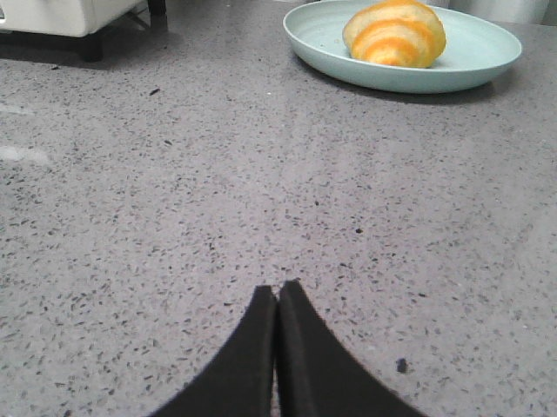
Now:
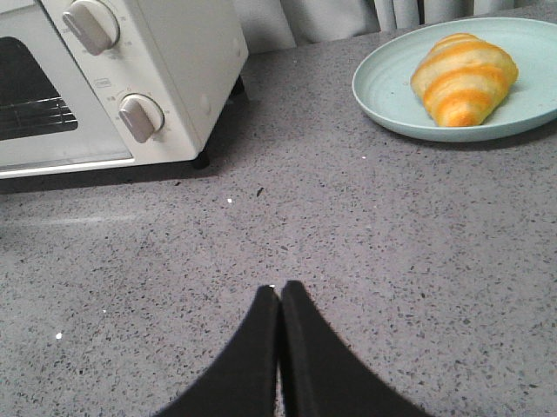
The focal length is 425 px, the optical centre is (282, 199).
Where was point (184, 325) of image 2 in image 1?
[7, 192]
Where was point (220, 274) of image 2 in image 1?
[77, 152]
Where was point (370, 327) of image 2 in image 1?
[249, 223]
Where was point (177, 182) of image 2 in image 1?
[56, 67]
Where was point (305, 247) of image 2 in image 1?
[194, 145]
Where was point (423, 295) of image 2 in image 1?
[317, 203]
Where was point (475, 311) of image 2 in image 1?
[370, 224]
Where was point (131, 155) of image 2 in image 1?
[3, 15]
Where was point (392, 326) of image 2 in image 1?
[275, 225]
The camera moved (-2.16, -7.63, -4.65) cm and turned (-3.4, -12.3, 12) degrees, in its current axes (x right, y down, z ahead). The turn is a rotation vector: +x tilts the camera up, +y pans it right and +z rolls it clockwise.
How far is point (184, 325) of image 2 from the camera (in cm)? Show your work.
Same point in image 1: (7, 192)
Lens distortion: small
Without the rotation = (7, 192) rotated by (3.4, 12.3, -12) degrees = (123, 211)
Parallax in y = 211 − 325 = -114 px
Pixels from centre = 211 − 199 = 12 px
Depth = (focal length × move down − pixels from centre × move ahead) ÷ parallax = (425 × (-7.63) − 12 × (-4.65)) ÷ (-114) = (-3242.75 − (-55.8)) ÷ (-114) = -3186.95 ÷ (-114) = 28.0 cm
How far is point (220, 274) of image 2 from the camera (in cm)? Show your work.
Same point in image 1: (77, 152)
Lens distortion: small
Without the rotation = (77, 152) rotated by (3.4, 12.3, -12) degrees = (172, 163)
Parallax in y = 163 − 274 = -111 px
Pixels from centre = 163 − 199 = -36 px
Depth = (focal length × move down − pixels from centre × move ahead) ÷ parallax = (425 × (-7.63) − (-36) × (-4.65)) ÷ (-111) = (-3242.75 − 167.4) ÷ (-111) = -3410.15 ÷ (-111) = 30.7 cm
